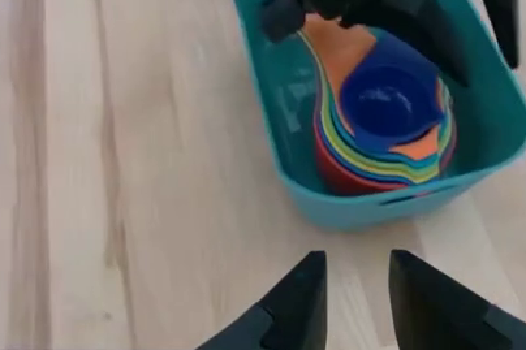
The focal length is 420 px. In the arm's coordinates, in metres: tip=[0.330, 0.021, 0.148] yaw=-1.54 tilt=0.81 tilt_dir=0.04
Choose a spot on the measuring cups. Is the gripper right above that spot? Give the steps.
Measuring cups: pixel (386, 102)
Spot straight below the gripper: (336, 338)
Gap right in the picture ≈ 0.028 m
Gap up in the picture ≈ 0.119 m
Picture right, in the arm's axes = (cos(yaw), sin(yaw)) = (cos(-1.54), sin(-1.54)) = (0.031, -1.000)
Picture up, in the arm's axes = (-sin(yaw), cos(yaw)) = (1.000, 0.031)
Move = gap right × picture right + gap up × picture up = 0.028 × (0.031, -1.000) + 0.119 × (1.000, 0.031) = (0.120, -0.024) m
Goal = tip + move = (0.330, 0.021) + (0.120, -0.024) = (0.450, -0.003) m
Length of the move = √(0.120² + (-0.024)²) = 0.122 m
Lined up (within 0.02 m)? 0.122 ≥ 0.02, so no
